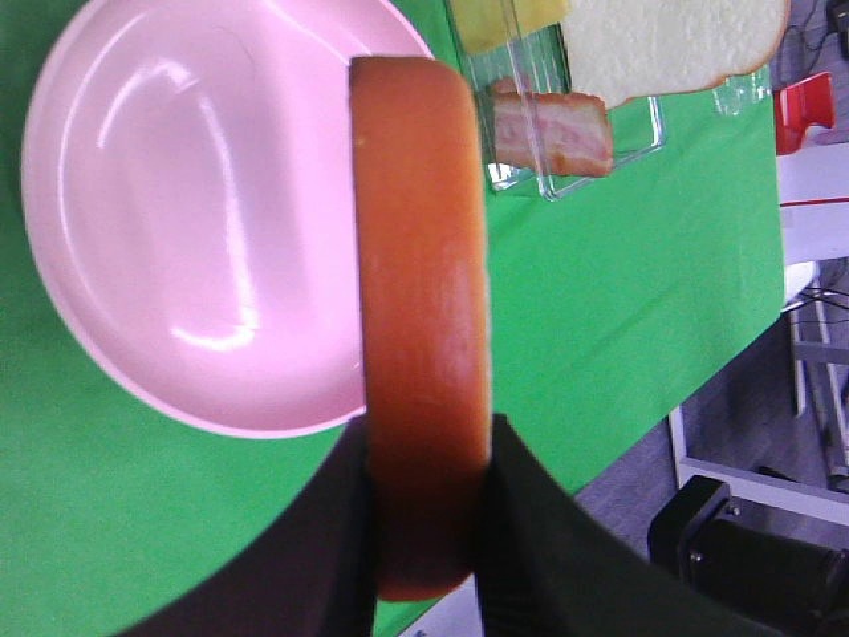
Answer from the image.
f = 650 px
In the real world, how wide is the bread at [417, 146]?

roughly 17 millimetres

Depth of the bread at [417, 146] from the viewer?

roughly 88 millimetres

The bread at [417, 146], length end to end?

roughly 79 millimetres

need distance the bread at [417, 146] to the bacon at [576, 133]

roughly 270 millimetres

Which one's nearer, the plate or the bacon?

the plate

